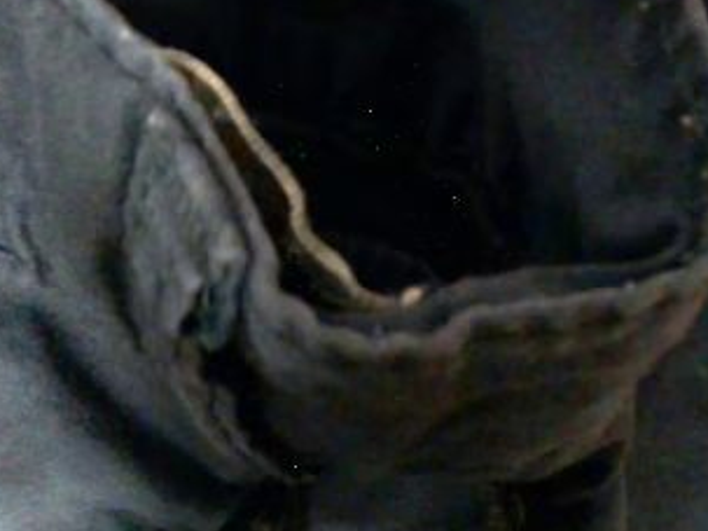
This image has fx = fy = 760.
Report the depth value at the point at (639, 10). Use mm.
94 mm or so.

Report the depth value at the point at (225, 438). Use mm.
104 mm or so.

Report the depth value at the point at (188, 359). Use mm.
98 mm or so.

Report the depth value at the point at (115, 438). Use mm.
113 mm or so.

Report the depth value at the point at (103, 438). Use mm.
114 mm or so.

